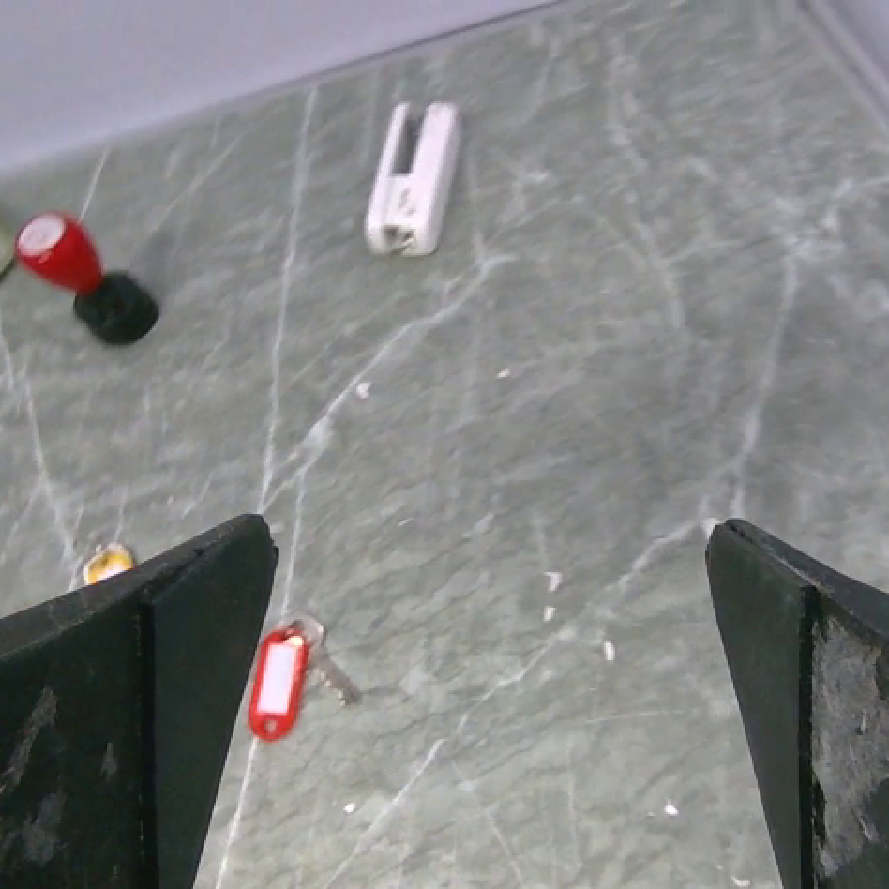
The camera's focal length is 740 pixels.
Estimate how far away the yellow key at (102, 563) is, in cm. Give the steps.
Physical size ≈ 2.5 cm
Endpoints: (84, 571), (131, 552)
Size in pixels = sqrt((131 - 84)^2 + (571 - 552)^2) = 51 px
Depth = focal length * physical size / size in pixels = 740 * 2.5 / 51 = 36.3 cm
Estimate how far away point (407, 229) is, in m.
0.413
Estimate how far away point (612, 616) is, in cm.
33.4
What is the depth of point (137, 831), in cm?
9.7
